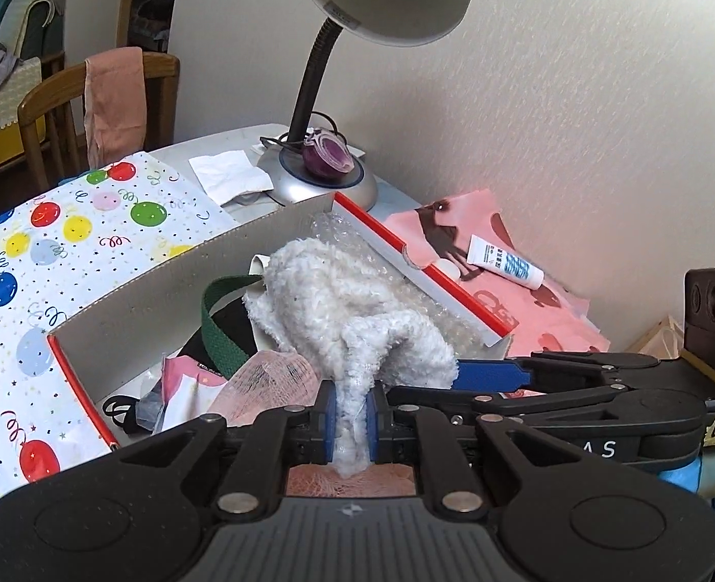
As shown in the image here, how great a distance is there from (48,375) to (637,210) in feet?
2.326

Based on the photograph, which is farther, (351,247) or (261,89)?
(261,89)

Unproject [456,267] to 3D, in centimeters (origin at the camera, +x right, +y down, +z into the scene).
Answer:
(12.2, -2.9, 46.2)

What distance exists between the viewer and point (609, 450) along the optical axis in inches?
4.32

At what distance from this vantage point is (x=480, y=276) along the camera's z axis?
490 mm

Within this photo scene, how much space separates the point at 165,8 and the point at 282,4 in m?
2.645

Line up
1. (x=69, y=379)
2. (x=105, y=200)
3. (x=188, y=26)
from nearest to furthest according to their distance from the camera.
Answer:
1. (x=69, y=379)
2. (x=105, y=200)
3. (x=188, y=26)

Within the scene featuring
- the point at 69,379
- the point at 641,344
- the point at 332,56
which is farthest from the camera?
the point at 332,56

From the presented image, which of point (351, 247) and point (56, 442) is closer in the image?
point (56, 442)

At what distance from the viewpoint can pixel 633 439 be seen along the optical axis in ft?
0.344

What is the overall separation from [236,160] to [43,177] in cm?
54.3

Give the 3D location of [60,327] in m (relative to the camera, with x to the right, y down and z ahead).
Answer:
(-0.174, 0.021, 0.174)

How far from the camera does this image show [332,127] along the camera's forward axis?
2.109 feet

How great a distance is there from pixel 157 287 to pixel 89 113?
0.762m

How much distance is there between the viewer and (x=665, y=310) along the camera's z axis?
1.506 feet

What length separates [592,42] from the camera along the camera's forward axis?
34.5cm

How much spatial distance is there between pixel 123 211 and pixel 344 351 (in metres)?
0.375

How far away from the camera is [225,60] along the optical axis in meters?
0.682

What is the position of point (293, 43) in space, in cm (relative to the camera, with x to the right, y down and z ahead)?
(-11.5, -45.2, 58.7)

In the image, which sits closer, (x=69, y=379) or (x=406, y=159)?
(x=69, y=379)

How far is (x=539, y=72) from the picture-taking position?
41.3 cm

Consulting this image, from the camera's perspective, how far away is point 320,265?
18.0cm

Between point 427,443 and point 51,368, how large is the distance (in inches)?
12.76
